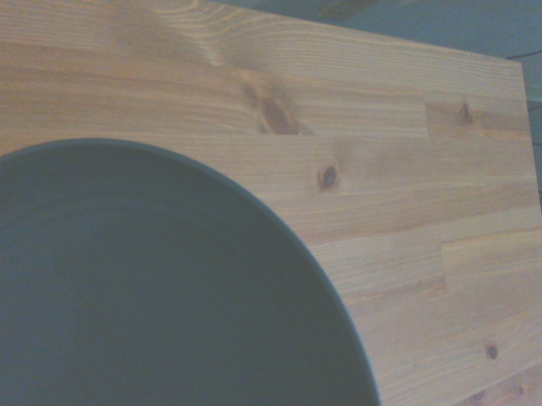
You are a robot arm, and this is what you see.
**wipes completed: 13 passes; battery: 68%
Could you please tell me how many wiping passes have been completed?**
13 wiping passes have been completed.

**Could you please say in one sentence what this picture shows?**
The picture shows part of a dark, round plate on a light wooden tabletop with visible knots and grain.

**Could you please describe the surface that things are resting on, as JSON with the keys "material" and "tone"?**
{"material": "wood", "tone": "light brown"}

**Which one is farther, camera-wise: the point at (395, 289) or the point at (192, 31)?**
The farther one is the point at (395, 289).

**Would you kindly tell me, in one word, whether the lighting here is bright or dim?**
Dim

